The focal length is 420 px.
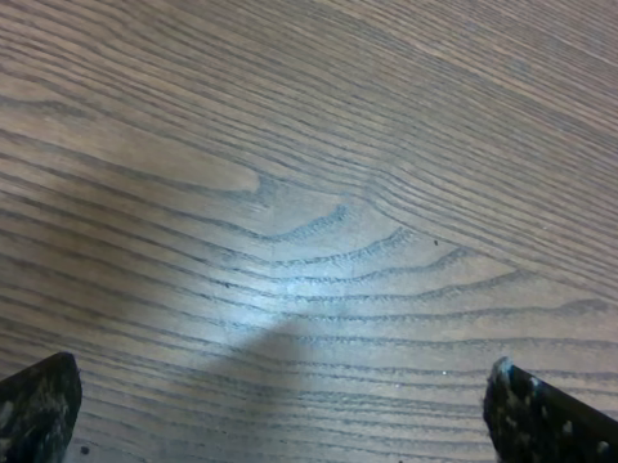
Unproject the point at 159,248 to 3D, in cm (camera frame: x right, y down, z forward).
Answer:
(-5.8, 0.7, 16.0)

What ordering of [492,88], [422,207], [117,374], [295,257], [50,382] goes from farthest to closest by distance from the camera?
[492,88], [422,207], [295,257], [117,374], [50,382]

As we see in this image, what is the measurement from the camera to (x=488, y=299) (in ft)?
0.66

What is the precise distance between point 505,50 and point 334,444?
0.699ft

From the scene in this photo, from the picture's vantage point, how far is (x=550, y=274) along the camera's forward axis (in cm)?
21.3

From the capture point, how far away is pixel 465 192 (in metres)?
0.20

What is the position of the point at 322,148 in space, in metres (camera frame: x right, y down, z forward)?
(0.006, -0.037, 0.187)

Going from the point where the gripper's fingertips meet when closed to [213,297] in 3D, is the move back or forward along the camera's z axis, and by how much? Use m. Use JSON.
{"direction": "forward", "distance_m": 0.068}

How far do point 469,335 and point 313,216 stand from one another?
9.0 centimetres

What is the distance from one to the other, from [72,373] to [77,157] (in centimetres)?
9.6

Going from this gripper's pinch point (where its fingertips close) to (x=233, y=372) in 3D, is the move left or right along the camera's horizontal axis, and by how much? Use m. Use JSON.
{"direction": "left", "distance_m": 0.024}

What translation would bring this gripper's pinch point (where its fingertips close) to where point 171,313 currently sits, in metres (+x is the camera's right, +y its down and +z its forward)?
(-0.047, -0.003, 0.063)

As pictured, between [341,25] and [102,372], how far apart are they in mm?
182

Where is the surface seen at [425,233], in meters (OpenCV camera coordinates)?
(0.053, 0.001, 0.195)

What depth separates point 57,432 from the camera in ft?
0.27

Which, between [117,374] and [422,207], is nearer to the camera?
[117,374]

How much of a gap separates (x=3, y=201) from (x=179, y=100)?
0.08m

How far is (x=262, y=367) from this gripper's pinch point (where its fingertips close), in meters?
0.07

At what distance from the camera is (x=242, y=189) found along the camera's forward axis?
17.3 cm

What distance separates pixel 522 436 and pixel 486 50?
200 millimetres

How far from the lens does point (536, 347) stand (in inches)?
8.02

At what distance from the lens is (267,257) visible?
0.564 feet

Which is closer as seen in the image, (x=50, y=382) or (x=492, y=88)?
(x=50, y=382)

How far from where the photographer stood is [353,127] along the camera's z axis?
0.633 ft

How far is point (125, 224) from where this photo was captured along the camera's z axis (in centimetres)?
15.7

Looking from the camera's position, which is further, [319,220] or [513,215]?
[513,215]

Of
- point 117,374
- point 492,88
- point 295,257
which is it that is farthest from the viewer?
point 492,88
